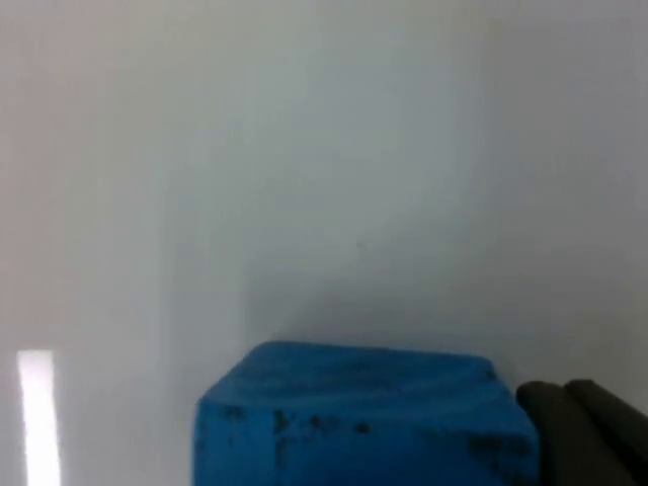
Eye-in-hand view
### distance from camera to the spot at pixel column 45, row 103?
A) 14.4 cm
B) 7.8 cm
A

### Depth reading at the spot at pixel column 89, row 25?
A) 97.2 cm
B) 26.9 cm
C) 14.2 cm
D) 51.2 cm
C

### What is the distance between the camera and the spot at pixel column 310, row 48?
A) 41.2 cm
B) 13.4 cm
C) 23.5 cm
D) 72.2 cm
B

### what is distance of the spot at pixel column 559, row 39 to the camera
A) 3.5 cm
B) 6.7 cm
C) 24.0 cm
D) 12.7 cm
D

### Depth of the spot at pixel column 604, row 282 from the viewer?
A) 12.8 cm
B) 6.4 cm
A

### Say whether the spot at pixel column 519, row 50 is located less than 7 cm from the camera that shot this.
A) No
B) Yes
A

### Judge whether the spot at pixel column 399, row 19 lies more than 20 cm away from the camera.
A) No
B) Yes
A

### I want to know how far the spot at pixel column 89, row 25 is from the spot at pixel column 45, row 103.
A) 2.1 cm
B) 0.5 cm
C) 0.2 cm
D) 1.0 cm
A

